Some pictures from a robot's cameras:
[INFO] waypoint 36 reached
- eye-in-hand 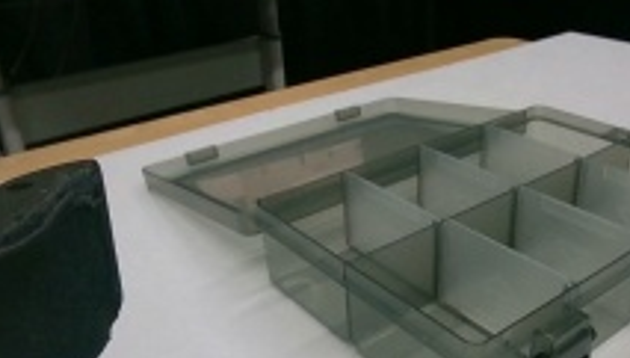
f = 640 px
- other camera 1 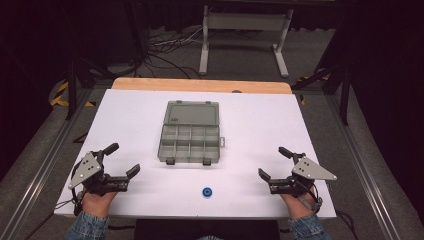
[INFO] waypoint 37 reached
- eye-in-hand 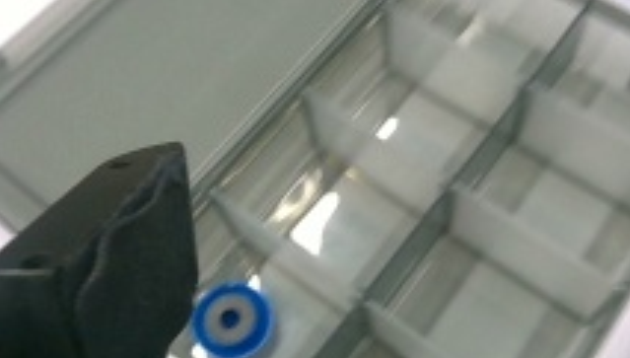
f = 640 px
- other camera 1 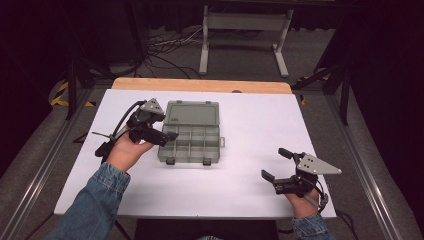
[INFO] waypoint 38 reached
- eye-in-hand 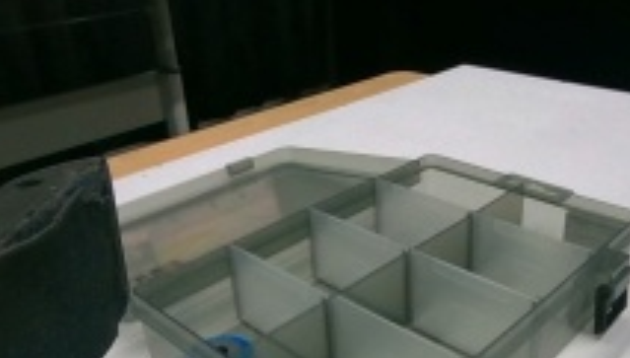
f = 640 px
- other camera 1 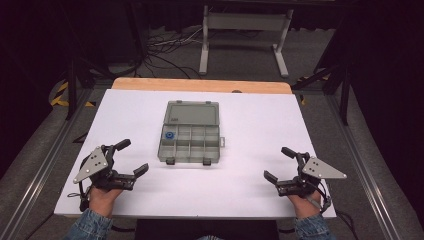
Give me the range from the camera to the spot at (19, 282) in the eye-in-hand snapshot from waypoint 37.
approx. 71 millimetres
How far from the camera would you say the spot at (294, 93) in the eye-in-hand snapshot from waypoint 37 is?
approx. 238 millimetres
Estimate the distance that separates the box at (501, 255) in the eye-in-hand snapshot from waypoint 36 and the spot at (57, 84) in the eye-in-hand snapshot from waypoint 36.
approx. 1739 millimetres
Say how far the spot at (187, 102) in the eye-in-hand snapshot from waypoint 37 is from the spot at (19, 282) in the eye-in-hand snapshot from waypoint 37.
approx. 215 millimetres
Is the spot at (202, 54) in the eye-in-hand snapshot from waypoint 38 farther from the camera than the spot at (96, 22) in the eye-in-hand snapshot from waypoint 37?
yes
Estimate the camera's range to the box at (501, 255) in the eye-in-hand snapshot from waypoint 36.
approx. 232 millimetres
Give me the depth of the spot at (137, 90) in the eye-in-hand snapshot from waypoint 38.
approx. 1956 millimetres
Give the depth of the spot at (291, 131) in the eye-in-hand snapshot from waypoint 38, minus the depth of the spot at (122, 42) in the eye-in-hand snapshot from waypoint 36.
-1475 millimetres
